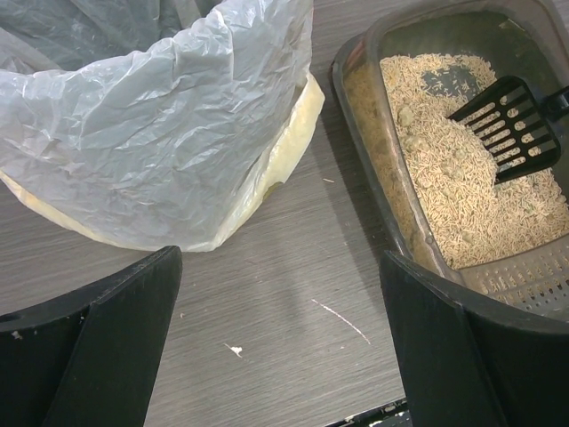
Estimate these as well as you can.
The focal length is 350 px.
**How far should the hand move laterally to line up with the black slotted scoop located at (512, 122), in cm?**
Right 24.0 centimeters

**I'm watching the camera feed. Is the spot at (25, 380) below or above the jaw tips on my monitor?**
Below

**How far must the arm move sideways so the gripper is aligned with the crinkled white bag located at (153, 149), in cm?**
Left 5.8 centimeters

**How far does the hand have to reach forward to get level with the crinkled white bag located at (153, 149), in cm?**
4.3 centimeters

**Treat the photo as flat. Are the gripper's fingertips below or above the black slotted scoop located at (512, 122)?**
Below

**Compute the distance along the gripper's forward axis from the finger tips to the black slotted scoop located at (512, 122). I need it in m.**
0.223 meters

